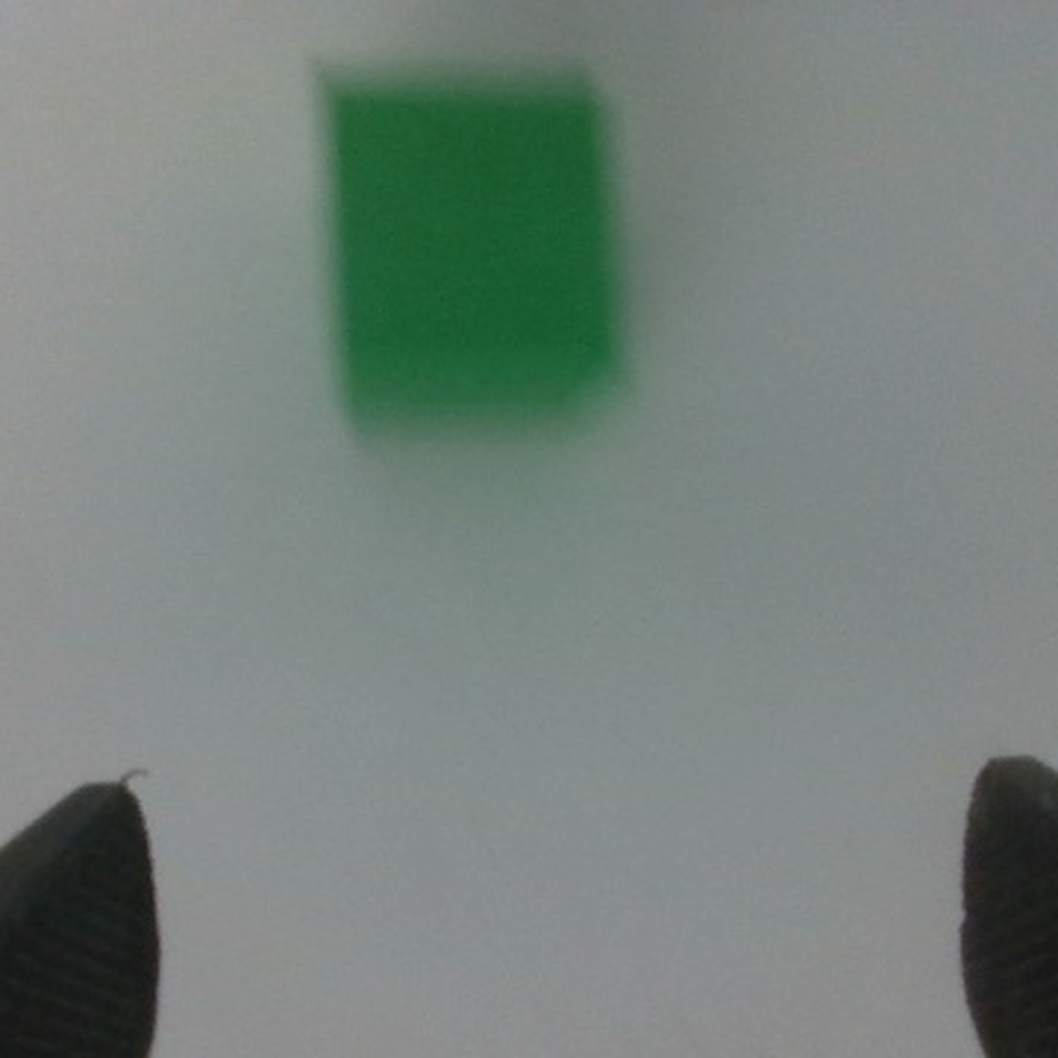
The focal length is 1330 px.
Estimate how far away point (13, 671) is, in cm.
26.2
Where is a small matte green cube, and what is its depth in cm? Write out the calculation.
Position in the image: (465, 160)
Edge pixels: (340, 251), (607, 239)
Size in the image = sqrt((607 - 340)^2 + (251 - 239)^2) = 267 px
Physical size ≈ 4.6 cm
Distance from the camera = focal length * physical size / size in the image = 1330 * 4.6 / 267 = 22.9 cm
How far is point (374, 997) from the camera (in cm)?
26.3
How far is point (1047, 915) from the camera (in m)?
0.101
